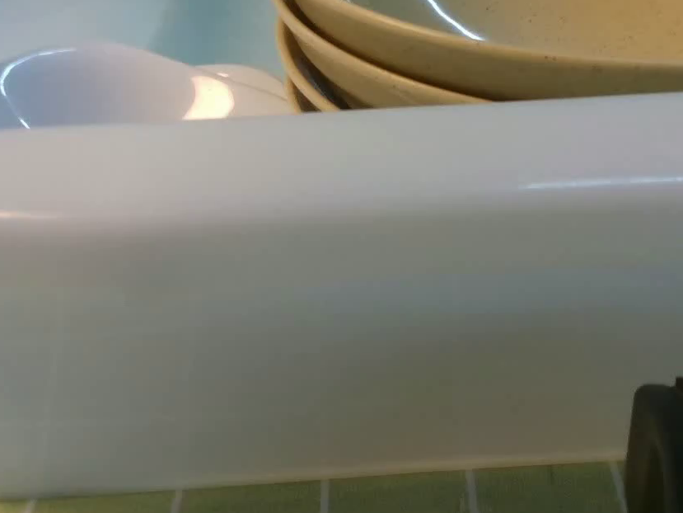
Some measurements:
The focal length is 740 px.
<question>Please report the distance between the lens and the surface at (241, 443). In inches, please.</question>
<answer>9in</answer>
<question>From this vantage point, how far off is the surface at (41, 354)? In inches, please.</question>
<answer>7in</answer>
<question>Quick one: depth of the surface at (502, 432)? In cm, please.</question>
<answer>23cm</answer>
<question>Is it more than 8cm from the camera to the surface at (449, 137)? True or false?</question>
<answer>true</answer>
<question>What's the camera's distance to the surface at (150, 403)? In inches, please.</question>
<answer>8in</answer>
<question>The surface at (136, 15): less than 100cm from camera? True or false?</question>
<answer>true</answer>
